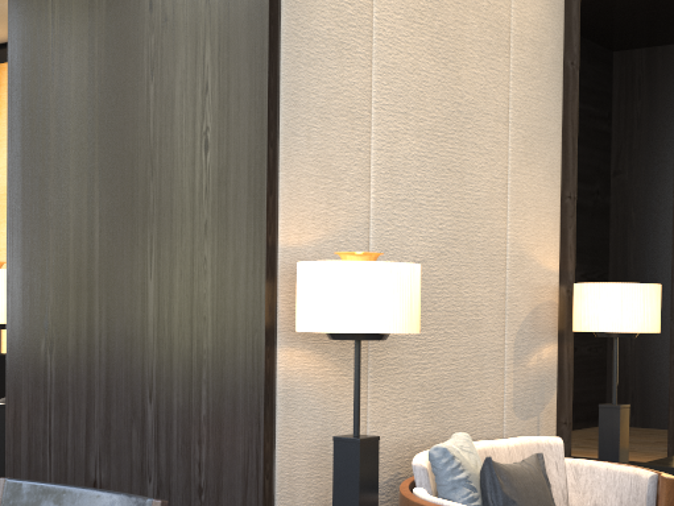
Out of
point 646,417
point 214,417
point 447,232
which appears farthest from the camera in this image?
point 646,417

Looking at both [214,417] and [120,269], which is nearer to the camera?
[214,417]

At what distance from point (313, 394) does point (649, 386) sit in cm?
929

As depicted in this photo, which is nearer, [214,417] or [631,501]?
[214,417]

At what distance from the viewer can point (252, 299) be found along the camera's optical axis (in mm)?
3640

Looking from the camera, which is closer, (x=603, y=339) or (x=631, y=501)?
(x=631, y=501)

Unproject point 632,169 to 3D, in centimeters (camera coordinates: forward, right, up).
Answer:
(1267, 322, 91)

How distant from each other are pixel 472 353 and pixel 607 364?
27.9 ft

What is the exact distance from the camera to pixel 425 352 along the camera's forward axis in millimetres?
4343

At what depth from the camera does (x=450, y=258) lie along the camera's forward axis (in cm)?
449

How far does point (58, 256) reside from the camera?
421cm

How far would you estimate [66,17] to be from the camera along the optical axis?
4.24m

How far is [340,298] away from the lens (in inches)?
132

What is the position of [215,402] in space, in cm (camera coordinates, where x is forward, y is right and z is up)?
(372, -38, -48)

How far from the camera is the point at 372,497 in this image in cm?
349

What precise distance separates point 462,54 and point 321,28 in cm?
87

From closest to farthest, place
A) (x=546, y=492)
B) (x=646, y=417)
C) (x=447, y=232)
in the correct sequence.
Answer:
(x=546, y=492) → (x=447, y=232) → (x=646, y=417)

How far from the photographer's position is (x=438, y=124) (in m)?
4.44

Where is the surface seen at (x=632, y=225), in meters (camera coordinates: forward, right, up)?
(12.63, 3.22, 0.30)

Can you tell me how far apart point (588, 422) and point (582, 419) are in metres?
0.17

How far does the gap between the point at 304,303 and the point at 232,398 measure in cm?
45

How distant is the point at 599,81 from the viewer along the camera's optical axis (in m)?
12.6

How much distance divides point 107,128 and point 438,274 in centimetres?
131
